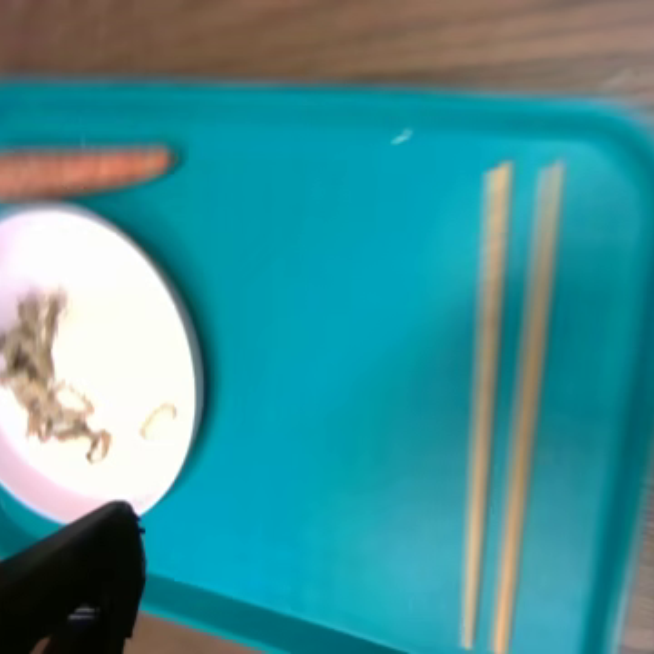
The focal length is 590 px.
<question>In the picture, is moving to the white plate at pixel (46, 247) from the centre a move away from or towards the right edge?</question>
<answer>away from</answer>
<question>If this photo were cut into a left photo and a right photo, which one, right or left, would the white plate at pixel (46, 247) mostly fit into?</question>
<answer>left</answer>
